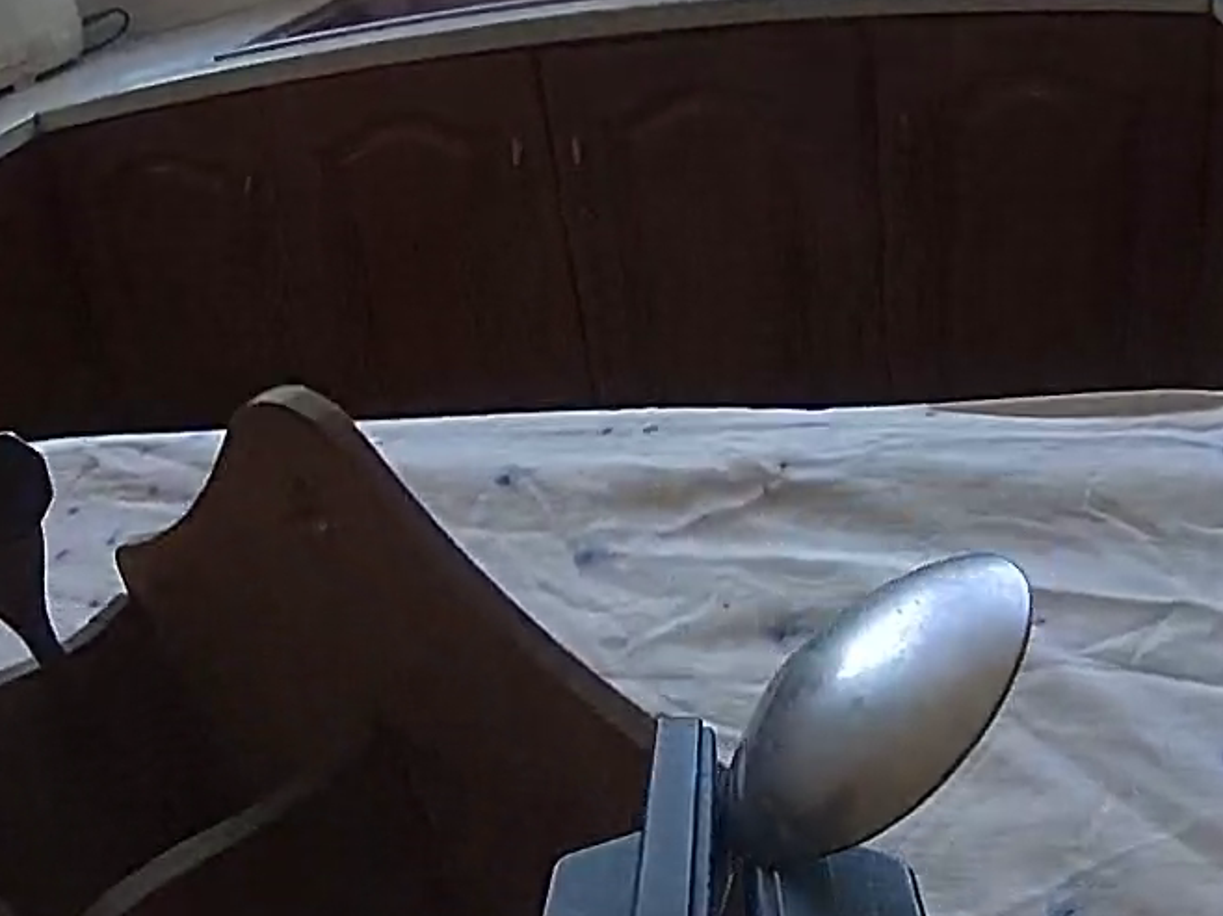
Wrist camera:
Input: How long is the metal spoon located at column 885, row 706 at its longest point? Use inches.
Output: about 1.4 in
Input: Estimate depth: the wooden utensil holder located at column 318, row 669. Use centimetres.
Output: about 16.1 cm
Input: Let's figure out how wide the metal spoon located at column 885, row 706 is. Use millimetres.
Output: about 18 mm
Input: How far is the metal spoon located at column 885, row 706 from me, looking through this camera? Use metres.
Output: about 0.098 m
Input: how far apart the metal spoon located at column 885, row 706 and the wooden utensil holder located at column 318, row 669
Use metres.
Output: about 0.097 m
